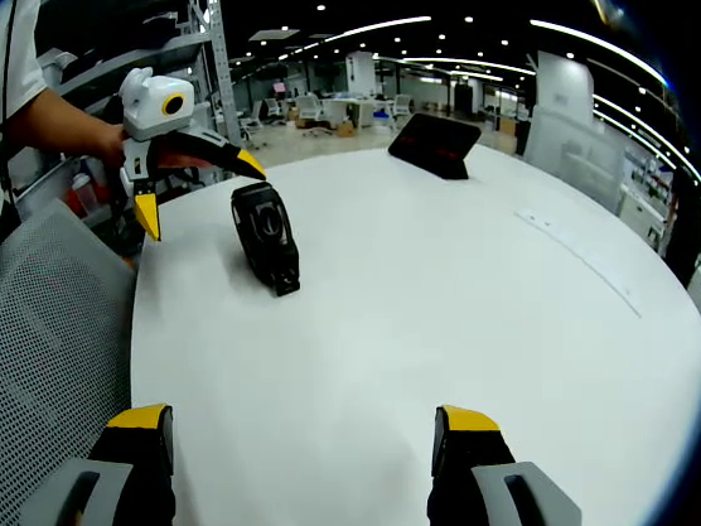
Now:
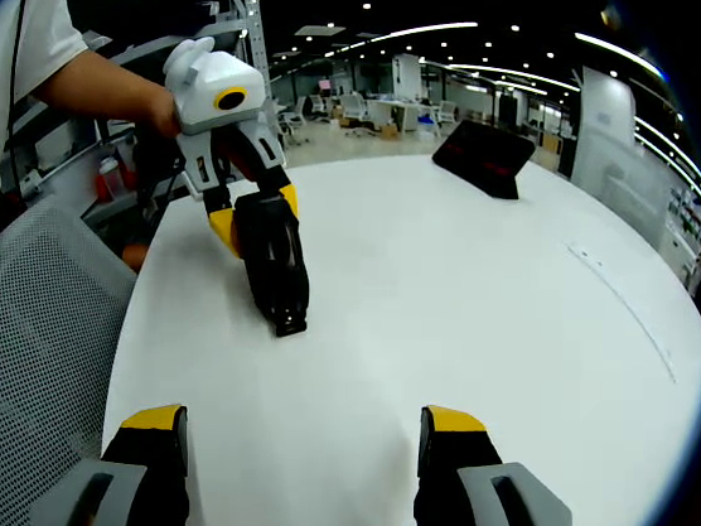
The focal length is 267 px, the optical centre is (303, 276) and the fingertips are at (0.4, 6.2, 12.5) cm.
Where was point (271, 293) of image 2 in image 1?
[270, 263]
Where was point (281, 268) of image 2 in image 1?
[275, 243]
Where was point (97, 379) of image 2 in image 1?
[111, 369]
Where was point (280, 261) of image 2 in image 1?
[275, 237]
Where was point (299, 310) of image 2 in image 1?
[294, 275]
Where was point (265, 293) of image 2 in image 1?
[265, 264]
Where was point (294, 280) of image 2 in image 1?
[287, 252]
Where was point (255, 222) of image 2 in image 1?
[251, 208]
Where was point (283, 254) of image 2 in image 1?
[277, 230]
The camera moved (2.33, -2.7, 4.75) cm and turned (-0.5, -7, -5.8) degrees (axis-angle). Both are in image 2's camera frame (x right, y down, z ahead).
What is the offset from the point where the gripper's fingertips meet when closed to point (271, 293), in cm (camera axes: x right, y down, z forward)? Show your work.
Same point in image 1: (270, 263)
Lens distortion: small
Corrected for the turn = (270, 263) rotated by (0.5, 7, 5.8) degrees = (304, 259)
Parallax in y = 259 − 293 = -34 px
Pixels from centre = 259 − 276 = -17 px
Depth = (focal length × move down − pixels from centre × move ahead) / parallax = (267 × (-2.7) − (-17) × 4.75) / (-34) = (-720.9 − (-80.75)) / (-34) = -640.15 / (-34) = 18.8 cm
Right of the camera = (x − centre x) × depth / focal length = (271 − 303) × 18.8 / 267 = -2.3 cm
Down from the camera = (y − centre y) × depth / focal length = (293 − 276) × 18.8 / 267 = 1.2 cm
Offset = (right, down, depth) − fingertips = (-2.3, 1.2, 18.8) − (0.4, 6.2, 12.5) = (-2.7, -5.0, 6.3) cm
Would the fingertips close on that exact spot? no
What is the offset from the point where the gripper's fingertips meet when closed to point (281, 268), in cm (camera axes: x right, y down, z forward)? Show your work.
Same point in image 1: (275, 243)
Lens distortion: small
Corrected for the turn = (275, 243) rotated by (0.5, 7, 5.8) degrees = (311, 240)
Parallax in x = 311 − 281 = 30 px
Pixels from centre = 311 − 303 = 8 px
Depth = (focal length × move right − pixels from centre × move ahead) / parallax = (267 × 2.33 − 8 × 4.75) / 30 = (622.11 − 38) / 30 = 584.11 / 30 = 19.5 cm
Right of the camera = (x − centre x) × depth / focal length = (281 − 303) × 19.5 / 267 = -1.6 cm
Down from the camera = (y − centre y) × depth / focal length = (268 − 276) × 19.5 / 267 = -0.6 cm
Offset = (right, down, depth) − fingertips = (-1.6, -0.6, 19.5) − (0.4, 6.2, 12.5) = (-2.0, -6.8, 7.0) cm
Would the fingertips close on that exact spot? no
